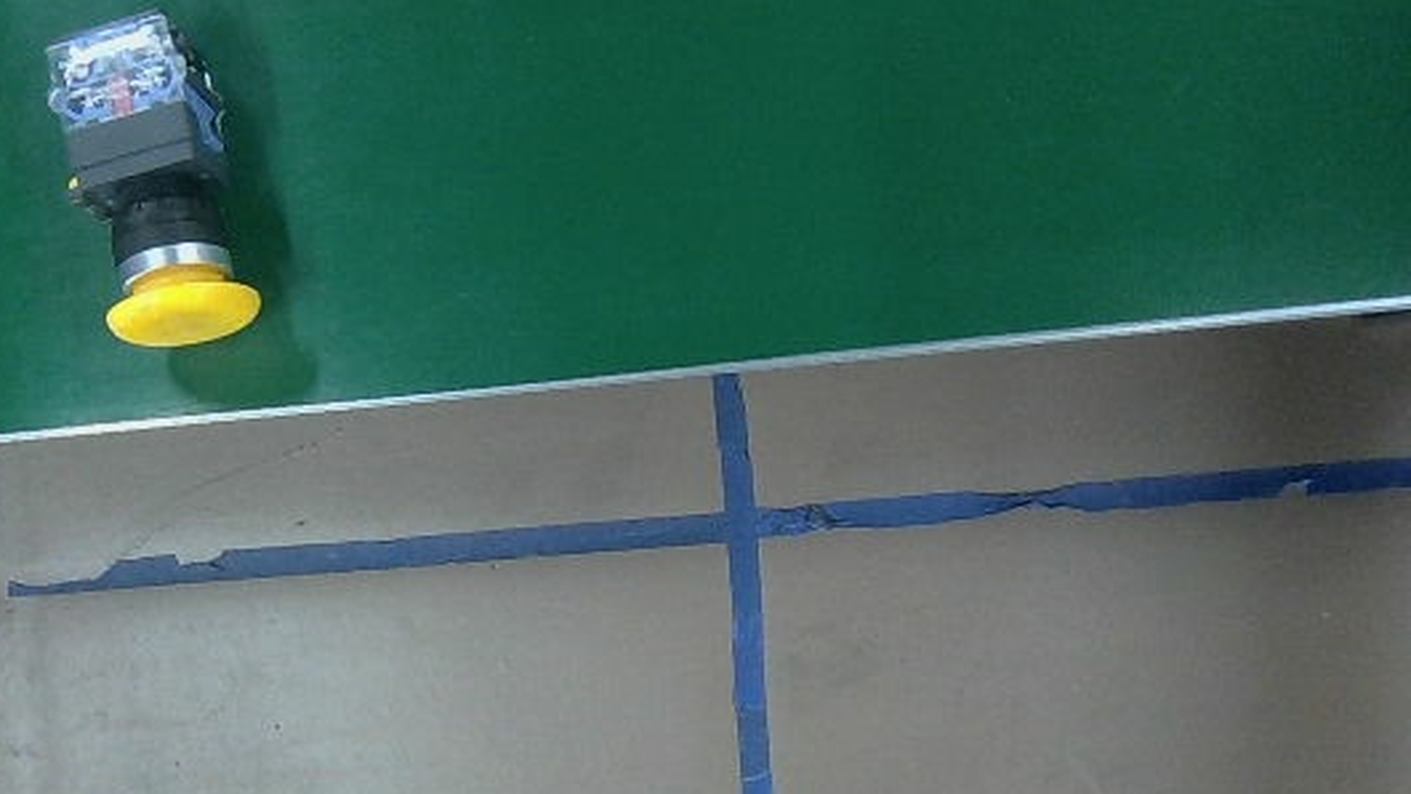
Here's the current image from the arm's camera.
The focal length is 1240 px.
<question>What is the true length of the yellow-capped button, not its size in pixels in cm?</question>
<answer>~3.6 centimeters</answer>
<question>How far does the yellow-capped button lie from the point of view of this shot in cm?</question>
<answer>~31.3 centimeters</answer>
